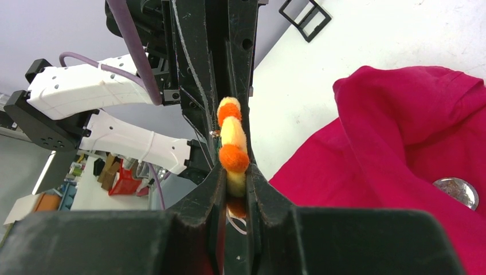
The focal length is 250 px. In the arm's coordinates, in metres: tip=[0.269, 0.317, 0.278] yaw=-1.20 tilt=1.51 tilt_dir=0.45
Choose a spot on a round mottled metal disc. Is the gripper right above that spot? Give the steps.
Round mottled metal disc: at (458, 188)
Where the gripper would land: (412, 234)
Offset right in the picture ≈ 0.061 m
Offset up in the picture ≈ 0.036 m
Picture right, in the arm's axes = (cos(yaw), sin(yaw)) = (cos(-1.20), sin(-1.20)) = (0.362, -0.932)
Picture up, in the arm's axes = (-sin(yaw), cos(yaw)) = (0.932, 0.362)
Move = offset right · picture right + offset up · picture up = 0.061 · (0.362, -0.932) + 0.036 · (0.932, 0.362) = (0.056, -0.044) m
New position = tip + move = (0.269, 0.317) + (0.056, -0.044) = (0.325, 0.273) m
Length of the move = √(0.056² + (-0.044)²) = 0.071 m
Lined up (within 0.02 m)? 0.071 ≥ 0.02, so no
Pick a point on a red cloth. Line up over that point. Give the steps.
Red cloth: at (404, 140)
Where the gripper would land: (412, 234)
Offset right in the picture ≈ 0.041 m (measured in the arm's xy plane; from this camera angle, the point appears left of the landing spot)
Offset up in the picture ≈ 0.095 m
Picture right, in the arm's axes = (cos(yaw), sin(yaw)) = (cos(-1.20), sin(-1.20)) = (0.362, -0.932)
Picture up, in the arm's axes = (-sin(yaw), cos(yaw)) = (0.932, 0.362)
Move = offset right · picture right + offset up · picture up = 0.041 · (0.362, -0.932) + 0.095 · (0.932, 0.362) = (0.103, -0.004) m
New position = tip + move = (0.269, 0.317) + (0.103, -0.004) = (0.372, 0.313) m
Length of the move = √(0.103² + (-0.004)²) = 0.103 m
Lined up to begin with (within 0.02 m)? 0.103 ≥ 0.02, so no
